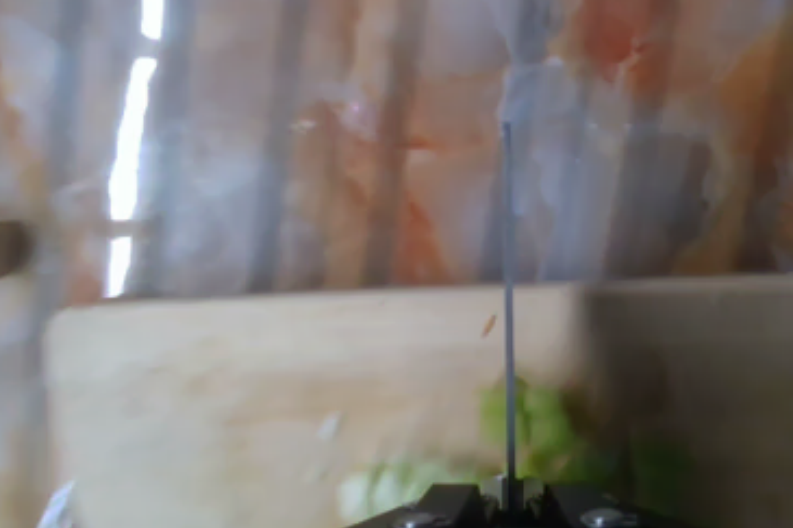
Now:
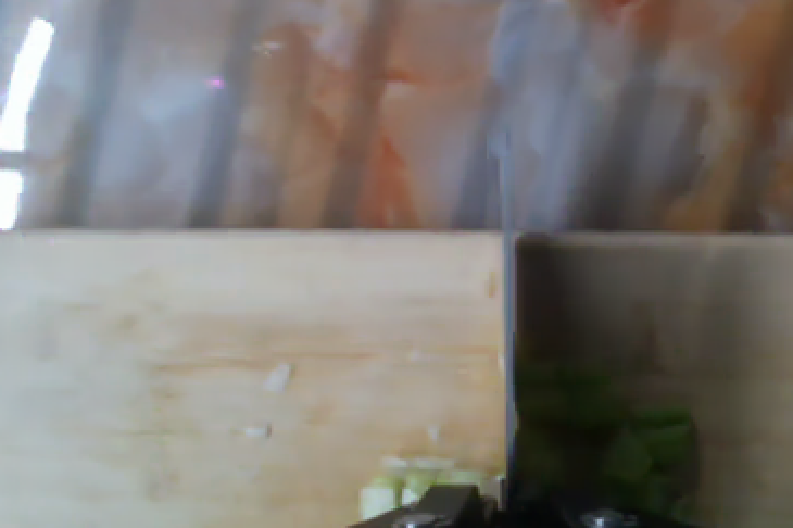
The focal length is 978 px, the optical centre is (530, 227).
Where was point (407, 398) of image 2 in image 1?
[442, 442]
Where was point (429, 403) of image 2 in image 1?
[461, 446]
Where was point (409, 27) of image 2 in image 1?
[425, 98]
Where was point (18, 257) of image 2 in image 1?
[102, 328]
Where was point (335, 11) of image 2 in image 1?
[359, 89]
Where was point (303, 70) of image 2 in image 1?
[334, 144]
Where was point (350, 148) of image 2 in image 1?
[381, 213]
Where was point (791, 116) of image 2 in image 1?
[791, 157]
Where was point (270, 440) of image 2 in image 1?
[326, 482]
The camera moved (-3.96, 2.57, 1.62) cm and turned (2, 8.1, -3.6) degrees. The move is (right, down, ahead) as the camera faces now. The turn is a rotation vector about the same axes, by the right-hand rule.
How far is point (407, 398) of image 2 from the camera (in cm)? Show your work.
Same point in image 1: (442, 442)
Lens distortion: small
Without the rotation = (442, 442) rotated by (-2, -8.1, 3.6) degrees = (284, 473)
Shift in x = 284 - 407 = -123 px
Pixels from centre = 284 - 530 = -246 px
Depth = (focal length × move right - pixels from centre × move ahead) / shift = (978 × (-3.96) - (-246) × 1.62) / (-123) = (-3872.88 - (-398.52)) / (-123) = -3474.36 / (-123) = 28.2 cm
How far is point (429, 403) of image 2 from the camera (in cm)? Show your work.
Same point in image 1: (461, 446)
Lens distortion: small
Without the rotation = (461, 446) rotated by (-2, -8.1, 3.6) degrees = (303, 478)
Shift in x = 303 - 429 = -126 px
Pixels from centre = 303 - 530 = -227 px
Depth = (focal length × move right - pixels from centre × move ahead) / shift = (978 × (-3.96) - (-227) × 1.62) / (-126) = (-3872.88 - (-367.74)) / (-126) = -3505.14 / (-126) = 27.8 cm
